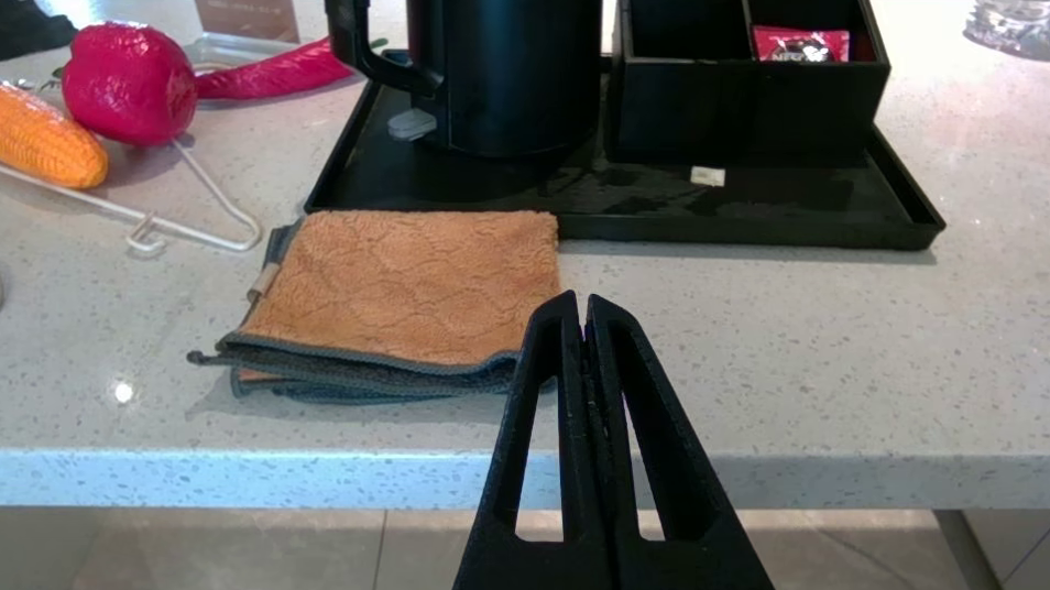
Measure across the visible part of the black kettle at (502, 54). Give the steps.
Actual size ≈ 16.7 cm
Edges: (335, 54), (599, 54)
Apparent size = 599 - 335 = 264 px
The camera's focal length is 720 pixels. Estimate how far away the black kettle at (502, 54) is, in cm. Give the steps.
Distance = focal length · actual size / apparent size = 720 · 16.7 / 264 = 45.5 cm
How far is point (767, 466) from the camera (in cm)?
29.8
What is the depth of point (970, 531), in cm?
128.1
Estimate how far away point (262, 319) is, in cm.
32.1
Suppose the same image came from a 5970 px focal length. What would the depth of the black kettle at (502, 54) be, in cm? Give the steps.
Distance = focal length · actual size / apparent size = 5970 · 16.7 / 264 = 377.6 cm
